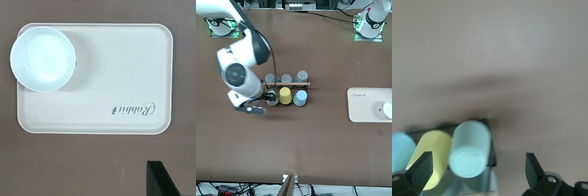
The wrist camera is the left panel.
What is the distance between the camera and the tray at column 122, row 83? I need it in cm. 59 centimeters.
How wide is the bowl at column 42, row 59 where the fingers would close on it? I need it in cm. 12 centimeters.
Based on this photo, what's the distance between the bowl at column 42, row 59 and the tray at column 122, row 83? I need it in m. 0.17 meters.
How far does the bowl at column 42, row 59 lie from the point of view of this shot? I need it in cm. 58 centimeters.
